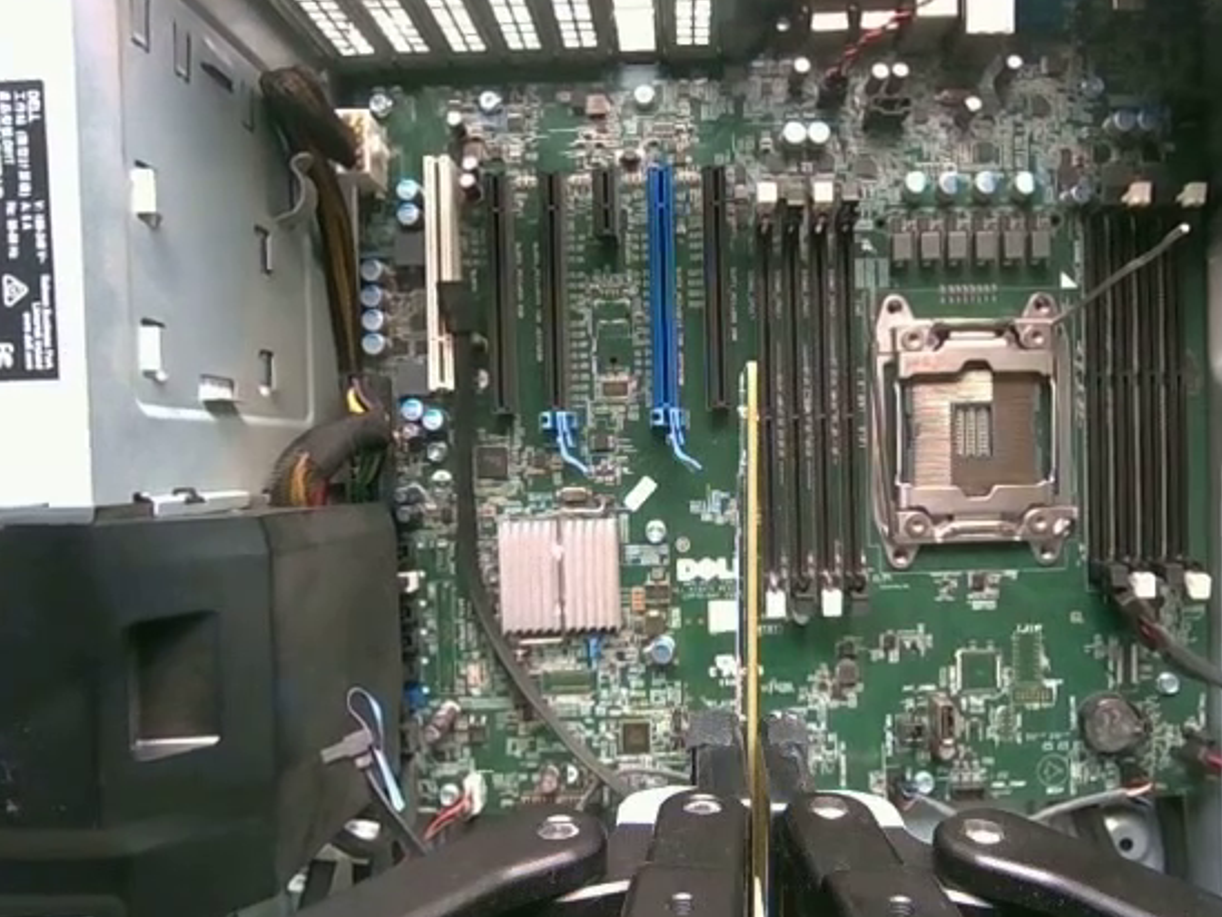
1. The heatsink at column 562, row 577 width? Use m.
0.044 m
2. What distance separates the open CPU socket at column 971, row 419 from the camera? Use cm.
33.5 cm
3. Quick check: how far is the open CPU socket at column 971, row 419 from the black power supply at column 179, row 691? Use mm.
273 mm
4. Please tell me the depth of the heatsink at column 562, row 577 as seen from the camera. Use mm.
332 mm
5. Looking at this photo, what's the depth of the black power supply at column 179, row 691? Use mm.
207 mm
